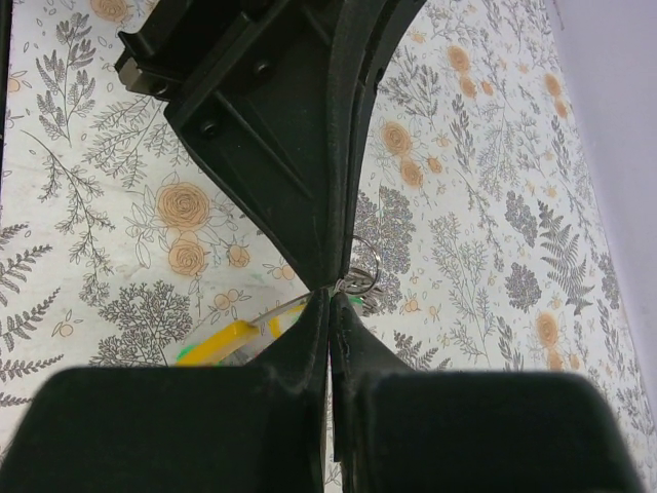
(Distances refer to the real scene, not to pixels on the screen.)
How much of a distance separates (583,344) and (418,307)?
264mm

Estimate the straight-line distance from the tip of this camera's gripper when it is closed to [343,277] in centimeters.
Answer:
1.2

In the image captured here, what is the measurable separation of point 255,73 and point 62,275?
0.21 m

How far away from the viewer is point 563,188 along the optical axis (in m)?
0.56

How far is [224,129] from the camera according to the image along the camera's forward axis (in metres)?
0.15

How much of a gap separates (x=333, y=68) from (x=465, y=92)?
17.52 inches

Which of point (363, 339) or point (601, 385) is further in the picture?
point (601, 385)

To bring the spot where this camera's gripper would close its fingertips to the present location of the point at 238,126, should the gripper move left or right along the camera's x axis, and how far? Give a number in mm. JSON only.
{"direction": "left", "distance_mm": 33}

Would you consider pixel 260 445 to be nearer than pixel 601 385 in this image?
Yes

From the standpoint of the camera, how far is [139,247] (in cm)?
28.8

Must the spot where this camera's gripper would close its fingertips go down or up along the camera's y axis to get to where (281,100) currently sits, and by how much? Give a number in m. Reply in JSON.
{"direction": "up", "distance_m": 0.070}

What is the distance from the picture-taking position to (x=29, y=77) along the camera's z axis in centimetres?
28.0

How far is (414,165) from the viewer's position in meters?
0.43

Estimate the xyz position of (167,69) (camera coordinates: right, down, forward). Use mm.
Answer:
(-55, -61, 134)

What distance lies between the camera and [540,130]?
1.868ft

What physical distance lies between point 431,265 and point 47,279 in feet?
1.07

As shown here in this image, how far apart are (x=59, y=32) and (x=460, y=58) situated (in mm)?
442

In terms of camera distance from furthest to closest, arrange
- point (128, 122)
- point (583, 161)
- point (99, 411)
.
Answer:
1. point (583, 161)
2. point (128, 122)
3. point (99, 411)

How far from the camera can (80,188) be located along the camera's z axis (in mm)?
279

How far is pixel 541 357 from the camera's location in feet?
1.50

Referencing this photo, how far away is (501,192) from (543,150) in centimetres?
13.0

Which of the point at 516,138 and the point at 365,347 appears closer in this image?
the point at 365,347

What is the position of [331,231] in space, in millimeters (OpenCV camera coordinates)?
(0, -7, 143)

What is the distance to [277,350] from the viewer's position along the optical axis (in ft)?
0.30

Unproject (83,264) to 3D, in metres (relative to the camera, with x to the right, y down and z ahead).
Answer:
(-0.168, 0.009, 0.269)

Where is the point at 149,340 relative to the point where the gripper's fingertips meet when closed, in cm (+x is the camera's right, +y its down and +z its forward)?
(-12.6, 4.3, 12.8)

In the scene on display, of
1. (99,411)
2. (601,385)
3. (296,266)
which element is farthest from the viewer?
(601,385)
